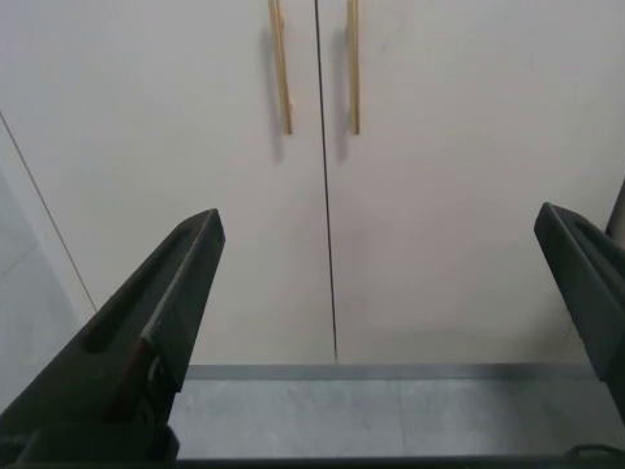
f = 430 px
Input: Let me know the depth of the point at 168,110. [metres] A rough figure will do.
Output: ~0.53 m
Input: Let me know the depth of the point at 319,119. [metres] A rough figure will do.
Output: ~0.52 m
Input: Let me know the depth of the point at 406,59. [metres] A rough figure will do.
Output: ~0.47 m
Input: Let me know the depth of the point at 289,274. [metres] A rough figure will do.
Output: ~0.66 m
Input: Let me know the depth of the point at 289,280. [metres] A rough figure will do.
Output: ~0.66 m
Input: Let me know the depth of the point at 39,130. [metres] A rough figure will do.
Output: ~0.56 m
